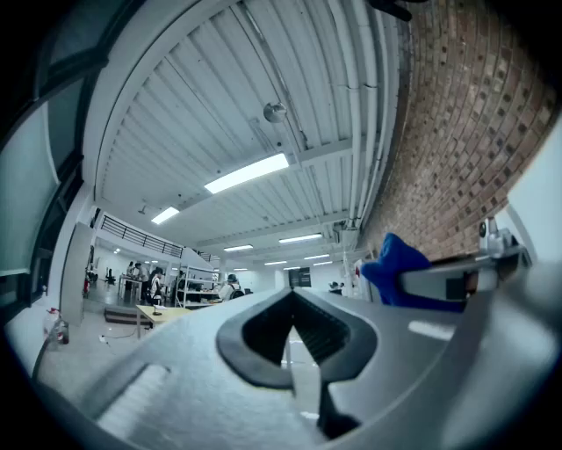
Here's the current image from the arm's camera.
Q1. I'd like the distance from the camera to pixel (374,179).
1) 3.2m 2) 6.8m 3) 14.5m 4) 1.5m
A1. 4)

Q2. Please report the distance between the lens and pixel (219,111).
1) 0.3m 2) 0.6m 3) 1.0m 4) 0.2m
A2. 3)

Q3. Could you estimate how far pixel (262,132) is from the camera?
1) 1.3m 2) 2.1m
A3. 1)

